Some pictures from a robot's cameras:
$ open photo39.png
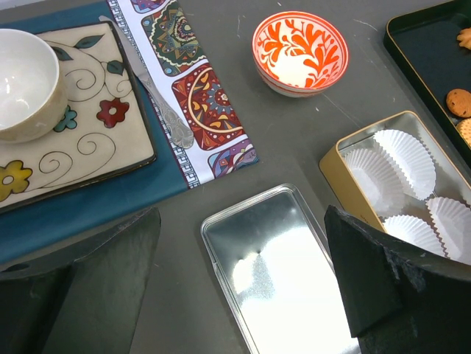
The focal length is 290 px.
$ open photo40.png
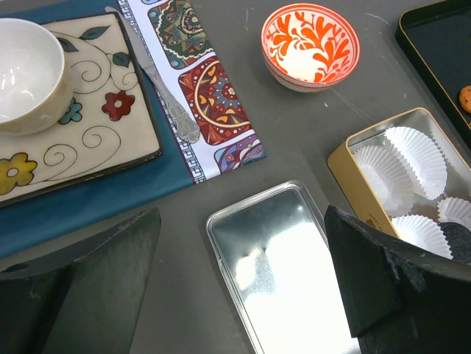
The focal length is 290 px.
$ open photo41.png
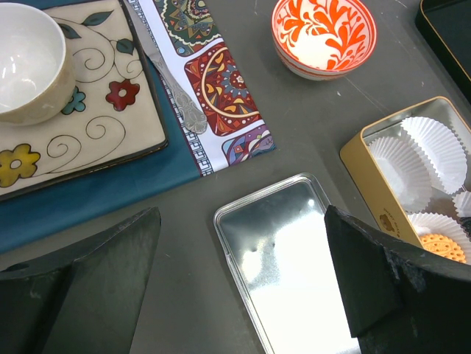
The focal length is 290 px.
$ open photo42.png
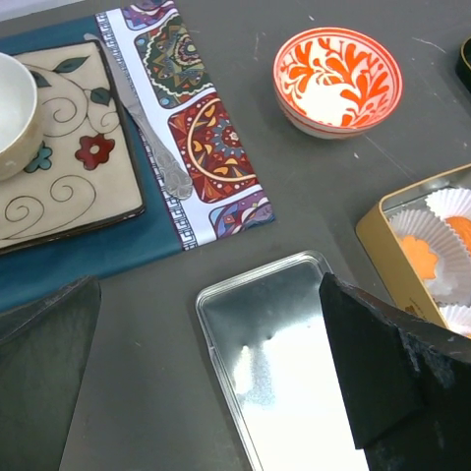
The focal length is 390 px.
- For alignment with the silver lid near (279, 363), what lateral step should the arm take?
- right: 5.8 cm
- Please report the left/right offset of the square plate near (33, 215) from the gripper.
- left: 15.3 cm
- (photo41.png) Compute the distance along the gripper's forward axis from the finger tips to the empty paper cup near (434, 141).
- 15.4 cm
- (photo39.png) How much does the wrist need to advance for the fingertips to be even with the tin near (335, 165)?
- 12.9 cm
